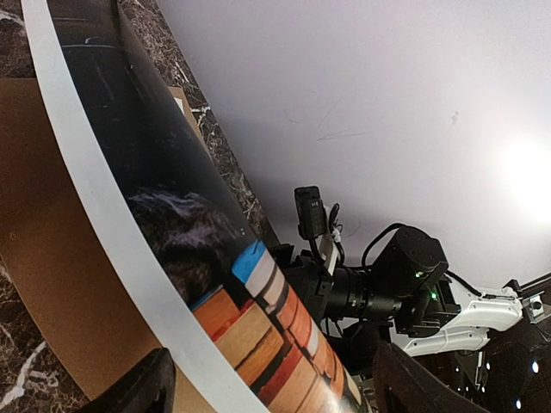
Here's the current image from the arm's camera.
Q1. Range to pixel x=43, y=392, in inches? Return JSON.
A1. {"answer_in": 5}

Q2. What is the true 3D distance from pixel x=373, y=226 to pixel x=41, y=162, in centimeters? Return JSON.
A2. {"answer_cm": 58}

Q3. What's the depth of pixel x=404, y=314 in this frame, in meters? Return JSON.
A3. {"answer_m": 0.31}

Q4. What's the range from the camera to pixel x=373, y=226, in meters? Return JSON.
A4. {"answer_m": 0.60}

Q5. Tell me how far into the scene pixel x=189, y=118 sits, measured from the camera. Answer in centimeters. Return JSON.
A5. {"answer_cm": 38}

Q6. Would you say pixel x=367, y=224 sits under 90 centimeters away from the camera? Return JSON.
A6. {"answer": true}

